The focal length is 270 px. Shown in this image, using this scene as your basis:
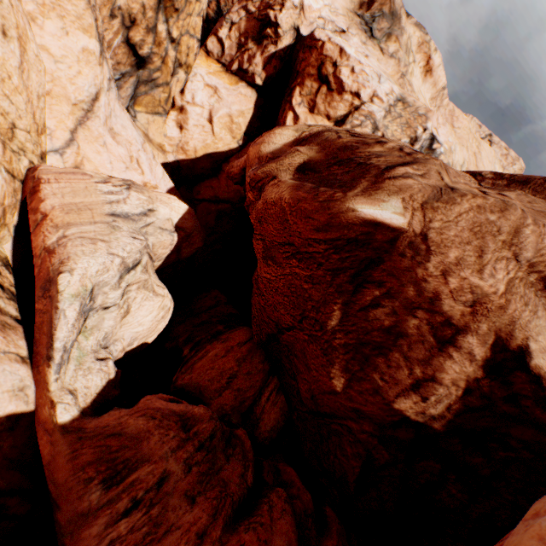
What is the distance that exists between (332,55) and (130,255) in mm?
23916

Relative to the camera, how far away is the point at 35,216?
356 inches

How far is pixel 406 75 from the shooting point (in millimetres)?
30156

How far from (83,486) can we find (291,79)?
1174 inches

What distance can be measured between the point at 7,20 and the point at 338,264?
13368mm

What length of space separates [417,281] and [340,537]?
8.01 metres

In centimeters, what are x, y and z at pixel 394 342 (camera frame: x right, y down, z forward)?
(374, 214, 839)

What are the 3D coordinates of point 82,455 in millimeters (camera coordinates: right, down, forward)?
(-4112, 3928, 5887)

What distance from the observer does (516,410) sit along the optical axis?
25.3 ft

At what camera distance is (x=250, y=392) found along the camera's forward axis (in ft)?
45.6

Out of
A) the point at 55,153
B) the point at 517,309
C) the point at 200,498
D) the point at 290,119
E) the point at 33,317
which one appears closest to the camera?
the point at 200,498

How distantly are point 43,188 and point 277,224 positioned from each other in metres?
8.18

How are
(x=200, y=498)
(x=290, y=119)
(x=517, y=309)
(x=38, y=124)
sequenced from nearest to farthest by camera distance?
(x=200, y=498) → (x=517, y=309) → (x=38, y=124) → (x=290, y=119)

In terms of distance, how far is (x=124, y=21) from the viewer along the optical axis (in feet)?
53.9

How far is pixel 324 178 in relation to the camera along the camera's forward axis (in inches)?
444

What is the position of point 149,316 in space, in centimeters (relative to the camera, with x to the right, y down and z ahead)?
(-500, 178, 1108)

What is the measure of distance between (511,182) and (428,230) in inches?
439

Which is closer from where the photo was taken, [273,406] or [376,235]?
[376,235]

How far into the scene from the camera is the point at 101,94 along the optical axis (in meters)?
13.0

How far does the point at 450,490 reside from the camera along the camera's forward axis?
27.8ft

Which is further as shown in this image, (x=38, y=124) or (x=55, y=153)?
(x=55, y=153)

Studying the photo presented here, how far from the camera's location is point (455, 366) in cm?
792
